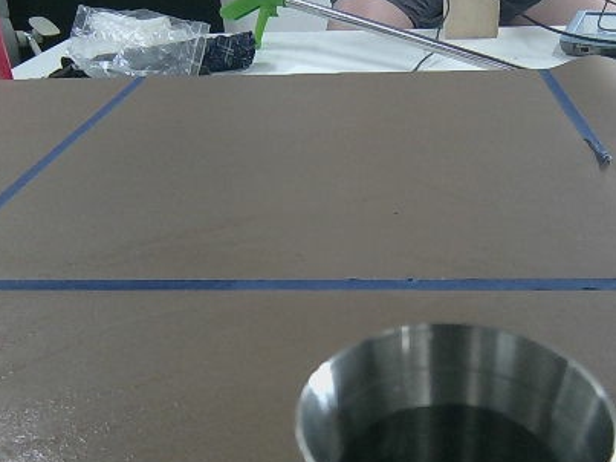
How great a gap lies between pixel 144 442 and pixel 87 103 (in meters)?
0.471

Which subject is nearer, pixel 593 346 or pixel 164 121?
pixel 593 346

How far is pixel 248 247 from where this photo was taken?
0.404m

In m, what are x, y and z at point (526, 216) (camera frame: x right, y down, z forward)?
(0.129, -0.009, 0.414)

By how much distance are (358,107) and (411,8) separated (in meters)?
0.952

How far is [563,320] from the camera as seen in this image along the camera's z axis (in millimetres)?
319

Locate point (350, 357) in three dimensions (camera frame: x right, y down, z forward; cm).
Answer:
(0.7, 2.2, 12.2)

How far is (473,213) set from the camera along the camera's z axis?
1.386ft

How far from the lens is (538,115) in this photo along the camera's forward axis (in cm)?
57.2

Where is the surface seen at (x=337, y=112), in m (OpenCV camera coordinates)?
(0.025, -0.101, 0.610)

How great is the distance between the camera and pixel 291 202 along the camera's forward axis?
453mm

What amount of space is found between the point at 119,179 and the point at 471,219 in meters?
0.244

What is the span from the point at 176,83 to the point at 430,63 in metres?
0.535

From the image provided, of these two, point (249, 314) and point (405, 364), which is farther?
point (249, 314)

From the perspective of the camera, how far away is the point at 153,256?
402mm

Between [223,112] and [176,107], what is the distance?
0.154 ft

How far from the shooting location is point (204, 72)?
1.100 m

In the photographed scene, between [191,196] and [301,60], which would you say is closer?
[191,196]

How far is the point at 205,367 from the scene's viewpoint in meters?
0.308

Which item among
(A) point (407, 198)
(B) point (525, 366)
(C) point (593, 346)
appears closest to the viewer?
(B) point (525, 366)

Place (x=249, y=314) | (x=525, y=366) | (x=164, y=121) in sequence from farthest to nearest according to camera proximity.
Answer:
(x=164, y=121) → (x=249, y=314) → (x=525, y=366)

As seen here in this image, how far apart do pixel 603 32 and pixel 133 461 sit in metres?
1.086

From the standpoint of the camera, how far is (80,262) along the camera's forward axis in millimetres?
401
